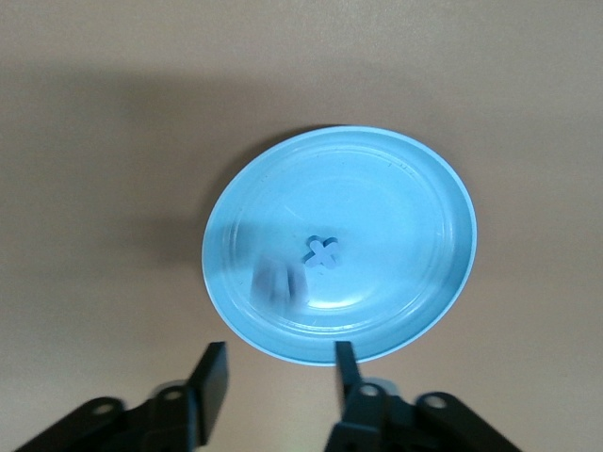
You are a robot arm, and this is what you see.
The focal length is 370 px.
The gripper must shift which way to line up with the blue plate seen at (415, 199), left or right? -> Right
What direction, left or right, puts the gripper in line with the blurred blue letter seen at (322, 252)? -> Right
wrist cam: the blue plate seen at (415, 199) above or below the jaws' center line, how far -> Up by 6.8 cm
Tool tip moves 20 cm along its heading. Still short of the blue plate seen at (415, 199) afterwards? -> No
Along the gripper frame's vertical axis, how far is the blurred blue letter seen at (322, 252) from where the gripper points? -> Up by 2.8 cm
